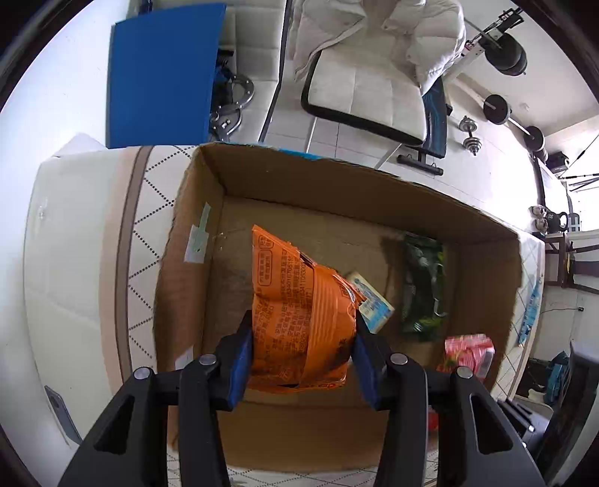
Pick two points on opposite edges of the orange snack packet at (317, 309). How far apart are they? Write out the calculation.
Physical span ~ 4.7 cm
Edge pixels: (252, 308), (355, 311)
Apparent span = sqrt((355 - 252)**2 + (311 - 308)**2) = 103 px
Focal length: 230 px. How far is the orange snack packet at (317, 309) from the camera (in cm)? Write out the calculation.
Depth = focal length * physical span / apparent span = 230 * 4.7 / 103 = 10.5 cm
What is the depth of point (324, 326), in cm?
9.6
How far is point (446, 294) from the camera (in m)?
0.27
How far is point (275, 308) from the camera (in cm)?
10.0
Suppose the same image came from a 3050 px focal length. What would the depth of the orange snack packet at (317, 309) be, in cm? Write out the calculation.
Depth = focal length * physical span / apparent span = 3050 * 4.7 / 103 = 139.2 cm
